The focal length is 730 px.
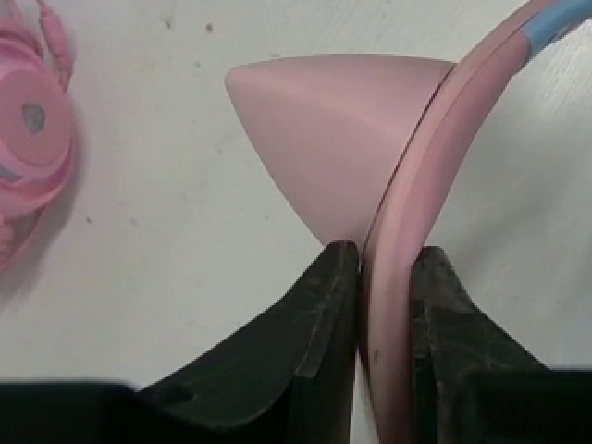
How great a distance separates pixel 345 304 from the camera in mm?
118

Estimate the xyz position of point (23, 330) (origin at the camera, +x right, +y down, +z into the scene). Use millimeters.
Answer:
(-162, 64, 468)

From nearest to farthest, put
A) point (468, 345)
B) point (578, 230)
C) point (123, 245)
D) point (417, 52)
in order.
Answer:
point (468, 345) < point (578, 230) < point (417, 52) < point (123, 245)

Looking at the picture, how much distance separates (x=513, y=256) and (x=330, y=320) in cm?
32.1

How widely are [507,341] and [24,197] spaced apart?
372mm

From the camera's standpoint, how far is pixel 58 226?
0.469m

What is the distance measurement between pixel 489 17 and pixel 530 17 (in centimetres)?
29.5

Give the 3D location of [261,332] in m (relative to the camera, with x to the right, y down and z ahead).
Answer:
(-0.004, 0.015, 0.101)

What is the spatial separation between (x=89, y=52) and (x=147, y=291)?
156 mm

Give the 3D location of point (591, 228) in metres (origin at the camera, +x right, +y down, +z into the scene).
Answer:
(0.168, 0.004, 0.393)

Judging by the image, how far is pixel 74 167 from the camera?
47.1 centimetres

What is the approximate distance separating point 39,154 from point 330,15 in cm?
18.4

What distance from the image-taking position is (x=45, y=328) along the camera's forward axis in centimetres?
46.5

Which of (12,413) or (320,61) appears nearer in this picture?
(12,413)

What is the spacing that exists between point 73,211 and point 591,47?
329mm

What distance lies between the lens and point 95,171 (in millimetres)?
467

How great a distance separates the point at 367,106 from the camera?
14.9cm

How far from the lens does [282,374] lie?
85mm

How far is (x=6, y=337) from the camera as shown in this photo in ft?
1.542

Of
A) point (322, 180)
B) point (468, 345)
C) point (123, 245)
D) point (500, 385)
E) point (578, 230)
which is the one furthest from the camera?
point (123, 245)

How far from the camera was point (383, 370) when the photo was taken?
0.131 meters

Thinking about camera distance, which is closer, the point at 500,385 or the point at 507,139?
the point at 500,385

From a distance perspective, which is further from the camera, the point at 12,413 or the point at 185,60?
the point at 185,60
